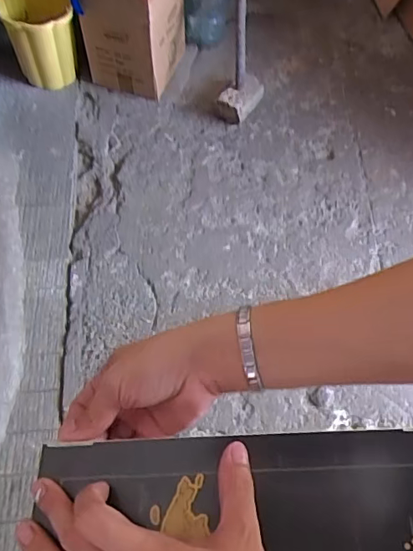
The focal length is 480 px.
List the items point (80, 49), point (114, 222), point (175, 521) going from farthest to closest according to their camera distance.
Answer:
point (80, 49) → point (114, 222) → point (175, 521)

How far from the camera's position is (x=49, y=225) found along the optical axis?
1.343m

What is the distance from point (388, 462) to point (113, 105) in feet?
4.849

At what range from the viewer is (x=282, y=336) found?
12.74 inches

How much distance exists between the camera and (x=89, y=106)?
158.4 centimetres

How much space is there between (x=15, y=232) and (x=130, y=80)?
1.989 feet

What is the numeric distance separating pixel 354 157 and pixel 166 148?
56.0cm

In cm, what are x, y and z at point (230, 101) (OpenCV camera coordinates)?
(7.3, -52.4, 147.8)

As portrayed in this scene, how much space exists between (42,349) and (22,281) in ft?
0.640

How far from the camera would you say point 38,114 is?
59.06 inches

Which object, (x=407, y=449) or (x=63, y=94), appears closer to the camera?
(x=407, y=449)

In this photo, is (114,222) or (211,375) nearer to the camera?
(211,375)

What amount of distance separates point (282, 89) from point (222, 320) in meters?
1.436

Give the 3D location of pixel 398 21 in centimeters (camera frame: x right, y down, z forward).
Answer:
(70.8, -93.7, 178.9)

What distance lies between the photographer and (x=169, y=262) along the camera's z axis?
1.268 meters

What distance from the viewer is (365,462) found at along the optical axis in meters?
0.323

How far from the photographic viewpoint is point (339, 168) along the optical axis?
1412 mm

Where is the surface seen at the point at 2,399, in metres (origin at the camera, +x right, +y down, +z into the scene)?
(-0.452, 0.274, 1.085)

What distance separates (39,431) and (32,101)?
38.22 inches

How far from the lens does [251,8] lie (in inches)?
65.45

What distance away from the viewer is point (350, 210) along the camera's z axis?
4.404 feet

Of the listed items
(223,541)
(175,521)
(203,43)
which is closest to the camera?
(223,541)

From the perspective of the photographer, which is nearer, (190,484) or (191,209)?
(190,484)
